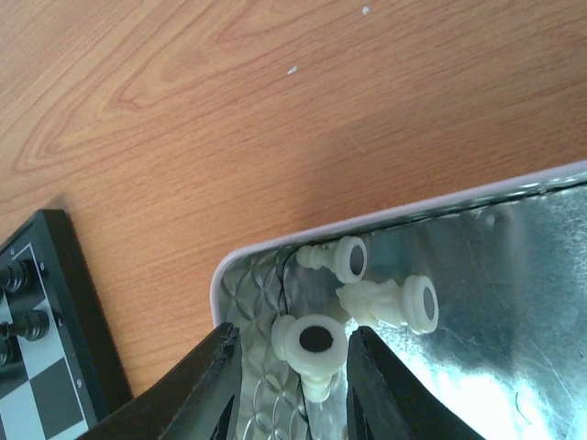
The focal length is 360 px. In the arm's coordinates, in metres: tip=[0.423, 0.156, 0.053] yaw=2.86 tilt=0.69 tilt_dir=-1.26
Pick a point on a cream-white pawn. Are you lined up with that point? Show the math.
Cream-white pawn: at (310, 343)
Where the gripper would land if lowered vertically: (326, 324)
Offset right in the image ≈ -0.004 m
Offset up in the image ≈ -0.005 m
Image right, in the arm's axes = (cos(yaw), sin(yaw)) = (cos(2.86), sin(2.86)) = (-0.961, 0.278)
Image up, in the arm's axes = (-sin(yaw), cos(yaw)) = (-0.278, -0.961)
Move = offset right × image right + offset up × image up = -0.004 × (-0.961, 0.278) + (-0.005) × (-0.278, -0.961) = (0.005, 0.004) m
Goal = tip + move = (0.423, 0.156) + (0.005, 0.004) = (0.428, 0.160) m
Distance to move = √(0.005² + 0.004²) = 0.006 m
Lined up (within 0.02 m)? 0.006 < 0.02, so yes
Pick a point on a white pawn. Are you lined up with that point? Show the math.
White pawn: at (410, 304)
Where the gripper would land if lowered vertically: (326, 324)
Offset right in the image ≈ 0.026 m
Offset up in the image ≈ 0.008 m
Image right, in the arm's axes = (cos(yaw), sin(yaw)) = (cos(2.86), sin(2.86)) = (-0.961, 0.278)
Image up, in the arm's axes = (-sin(yaw), cos(yaw)) = (-0.278, -0.961)
Move = offset right × image right + offset up × image up = 0.026 × (-0.961, 0.278) + 0.008 × (-0.278, -0.961) = (-0.027, 0.000) m
Goal = tip + move = (0.423, 0.156) + (-0.027, 0.000) = (0.396, 0.156) m
Distance to move = √((-0.027)² + 0.000²) = 0.027 m
Lined up (within 0.02 m)? 0.027 ≥ 0.02, so no
